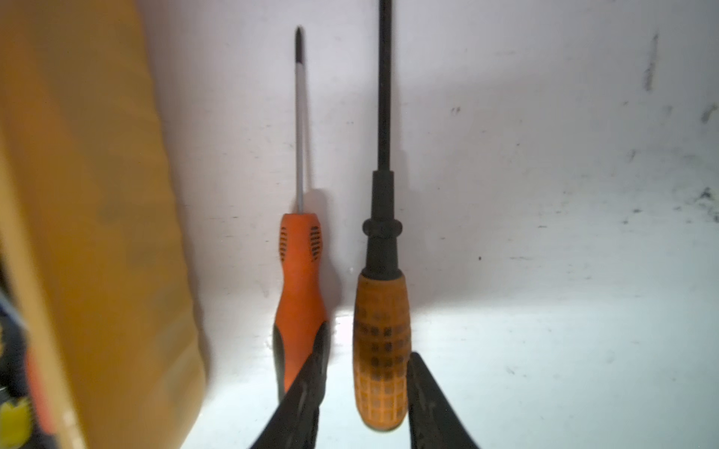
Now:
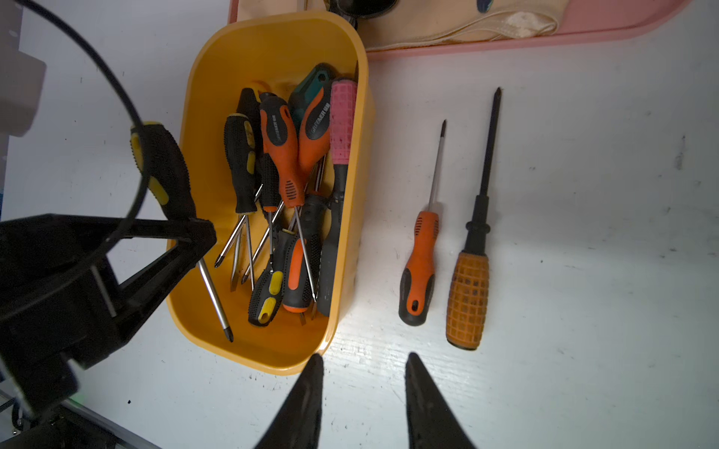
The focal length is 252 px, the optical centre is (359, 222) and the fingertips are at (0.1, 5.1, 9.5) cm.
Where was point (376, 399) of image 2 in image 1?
out of view
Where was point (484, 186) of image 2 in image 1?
[384, 152]
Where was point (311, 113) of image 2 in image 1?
out of view
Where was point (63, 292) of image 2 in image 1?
out of view
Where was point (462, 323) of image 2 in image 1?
[375, 396]
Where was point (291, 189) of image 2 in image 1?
out of view
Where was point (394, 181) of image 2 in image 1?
[233, 163]
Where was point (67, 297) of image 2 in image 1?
out of view
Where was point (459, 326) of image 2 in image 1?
[371, 401]
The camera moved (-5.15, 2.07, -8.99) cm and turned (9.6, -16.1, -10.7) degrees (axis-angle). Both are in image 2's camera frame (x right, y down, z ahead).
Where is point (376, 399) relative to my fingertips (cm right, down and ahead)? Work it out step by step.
Match in image 1: out of view, so can't triangulate
Estimated depth ≈ 22.1 cm
Right of the camera ≈ 1.5 cm
Down from the camera ≈ 14.5 cm
Offset = (right, down, depth) − fingertips = (1.5, 14.5, 22.1) − (0.1, 5.1, 9.5) = (1.4, 9.4, 12.6) cm
Between the fingers? no
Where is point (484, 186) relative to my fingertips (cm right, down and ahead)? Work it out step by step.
Match in image 1: (384, 152)
Lens distortion: small
With the camera's turn undone = (384, 152) rotated by (-9.6, 16.1, 10.7) degrees = (467, 205)
Disparity in y = 205 − 186 = 19 px
Pixels from centre = 205 − 222 = -17 px
Depth = (focal length × move down − pixels from centre × move ahead) ÷ disparity = (252 × 2.07 − (-17) × (-8.99)) ÷ 19 = (521.64 − 152.83) ÷ 19 = 368.81 ÷ 19 = 19.4 cm
Right of the camera ≈ 9.6 cm
Down from the camera ≈ -2.6 cm
Offset = (right, down, depth) − fingertips = (9.6, -2.6, 19.4) − (0.1, 5.1, 9.5) = (9.5, -7.7, 9.9) cm
Between the fingers? no
